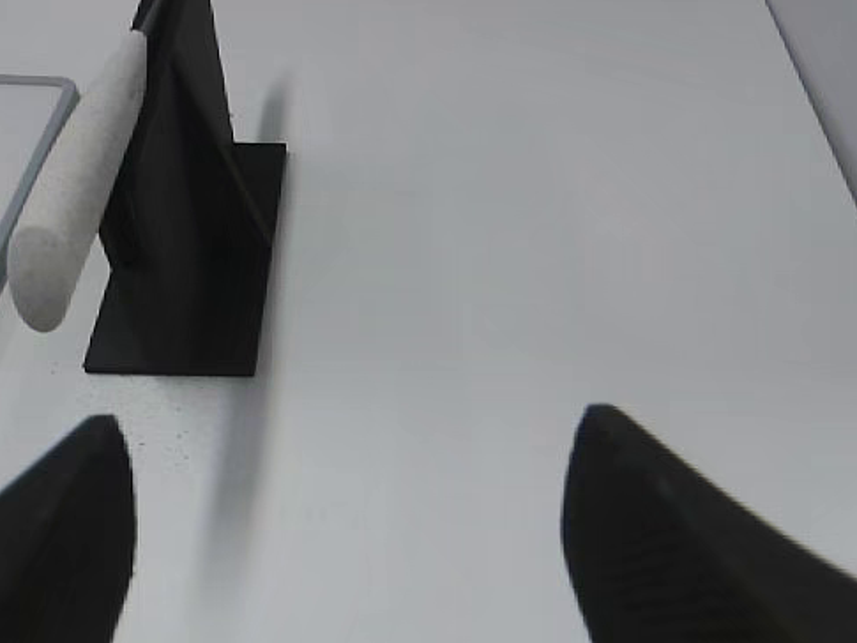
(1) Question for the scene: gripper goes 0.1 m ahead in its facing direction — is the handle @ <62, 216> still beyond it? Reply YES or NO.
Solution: YES
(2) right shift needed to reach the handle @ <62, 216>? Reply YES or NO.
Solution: NO
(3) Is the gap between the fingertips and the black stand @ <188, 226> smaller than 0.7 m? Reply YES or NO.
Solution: YES
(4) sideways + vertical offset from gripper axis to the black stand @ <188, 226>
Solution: 0.070 m left; 0.059 m down
